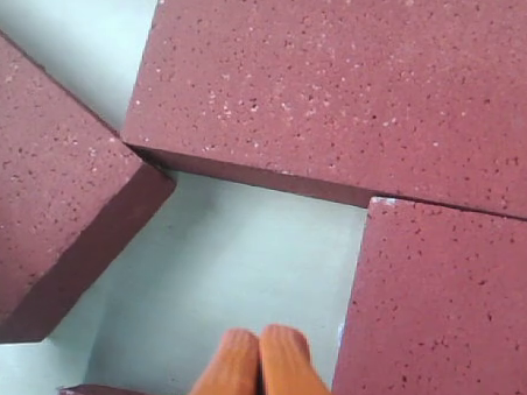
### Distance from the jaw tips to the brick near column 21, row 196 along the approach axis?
185 mm

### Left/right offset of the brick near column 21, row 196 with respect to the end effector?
123 mm to the left

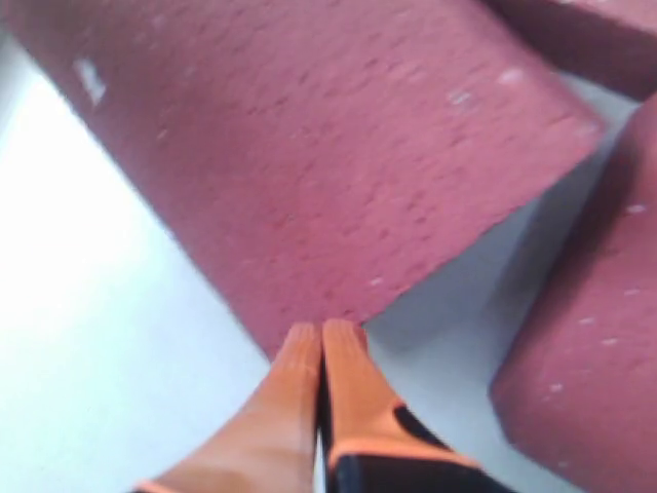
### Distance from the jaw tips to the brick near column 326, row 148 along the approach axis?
26 mm

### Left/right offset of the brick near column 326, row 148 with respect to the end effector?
1 mm to the right

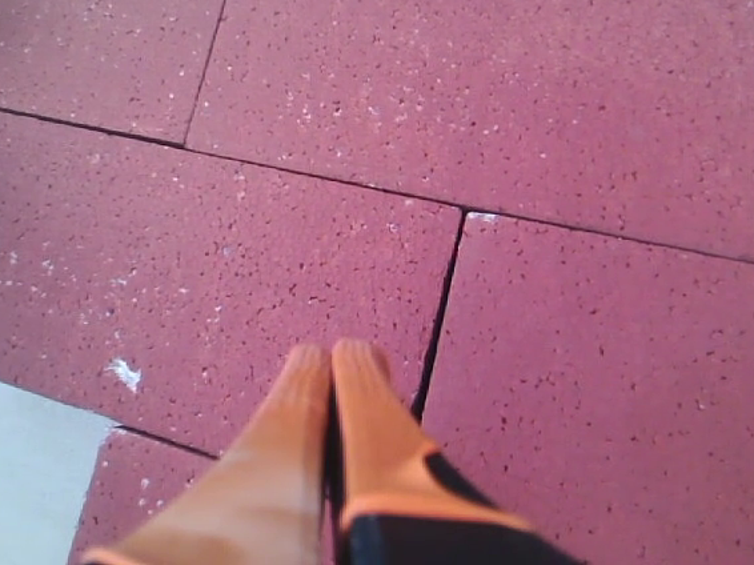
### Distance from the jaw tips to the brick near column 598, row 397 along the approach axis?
94 mm

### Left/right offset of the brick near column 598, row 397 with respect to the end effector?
94 mm to the right

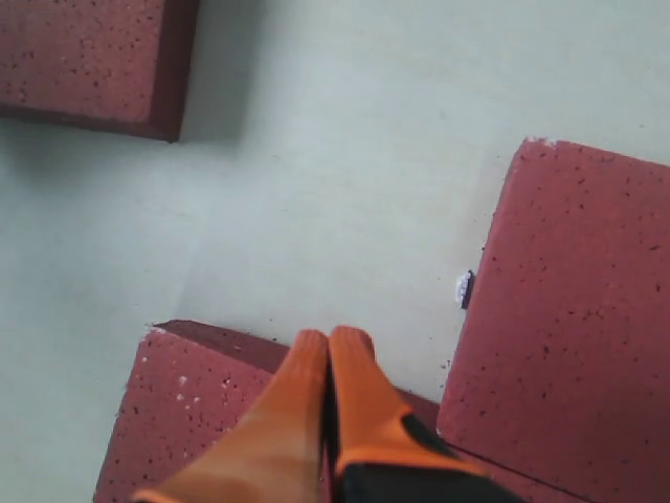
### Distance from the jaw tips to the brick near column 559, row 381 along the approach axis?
52 mm

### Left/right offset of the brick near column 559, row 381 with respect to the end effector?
81 mm to the right

